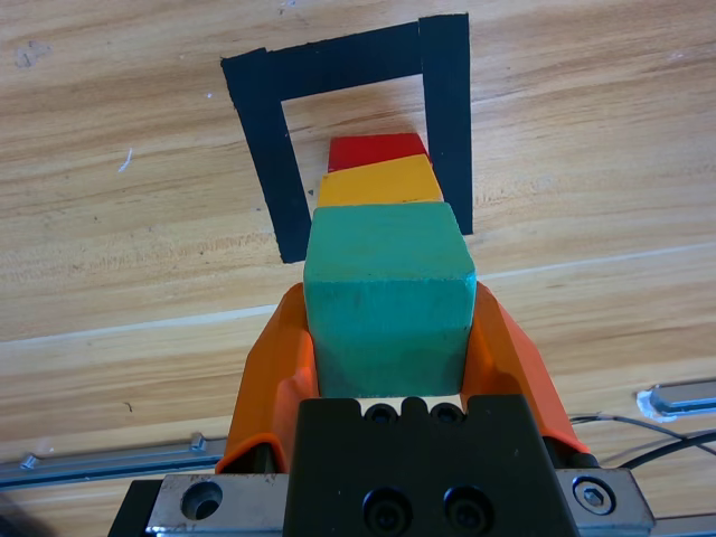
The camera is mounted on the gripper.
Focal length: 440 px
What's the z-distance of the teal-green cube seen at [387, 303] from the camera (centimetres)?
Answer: 10.7 cm
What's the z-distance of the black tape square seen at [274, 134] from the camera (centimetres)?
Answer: 20.0 cm
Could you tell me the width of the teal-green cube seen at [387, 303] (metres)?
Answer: 0.040 m
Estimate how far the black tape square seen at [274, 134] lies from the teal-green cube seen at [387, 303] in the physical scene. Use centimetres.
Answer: 12.5 cm
